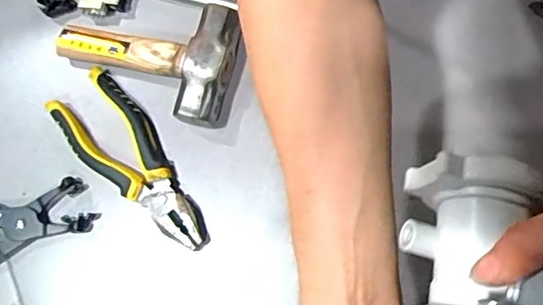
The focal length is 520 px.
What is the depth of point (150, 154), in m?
0.459
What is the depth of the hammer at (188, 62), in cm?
49.1
